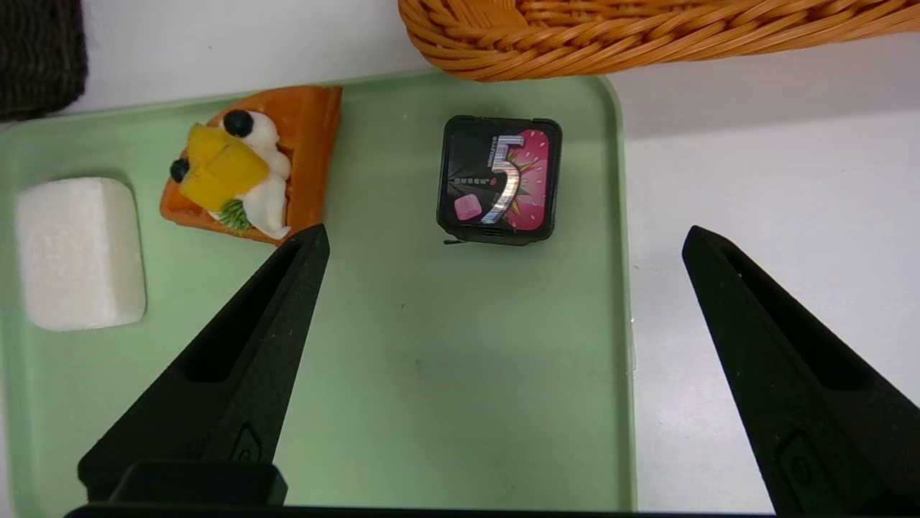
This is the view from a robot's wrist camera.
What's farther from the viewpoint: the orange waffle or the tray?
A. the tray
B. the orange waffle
A.
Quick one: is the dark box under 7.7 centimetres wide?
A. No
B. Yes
B.
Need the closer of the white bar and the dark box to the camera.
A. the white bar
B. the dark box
B.
